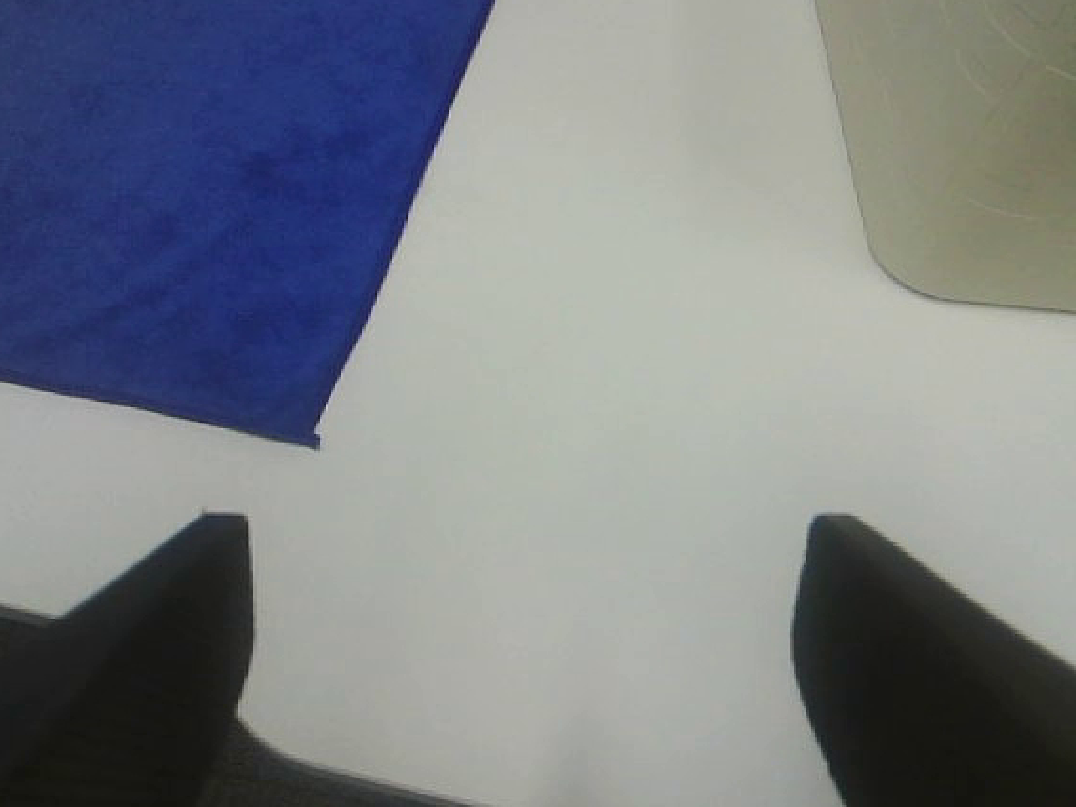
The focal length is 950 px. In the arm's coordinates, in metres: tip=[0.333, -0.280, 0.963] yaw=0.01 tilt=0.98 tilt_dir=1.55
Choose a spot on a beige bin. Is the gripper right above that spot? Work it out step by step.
Beige bin: pixel (970, 183)
Going straight down, the gripper lands: below the picture
Offset right in the picture ≈ 0.172 m
Offset up in the picture ≈ 0.202 m
Picture right, in the arm's axes = (cos(yaw), sin(yaw)) = (cos(0.01), sin(0.01)) = (1.000, 0.010)
Picture up, in the arm's axes = (-sin(yaw), cos(yaw)) = (-0.010, 1.000)
Move = offset right × picture right + offset up × picture up = 0.172 × (1.000, 0.010) + 0.202 × (-0.010, 1.000) = (0.170, 0.204) m
New position = tip + move = (0.333, -0.280) + (0.170, 0.204) = (0.503, -0.076) m
Distance to move = √(0.170² + 0.204²) = 0.266 m
Lined up (within 0.02 m)? 0.266 ≥ 0.02, so no
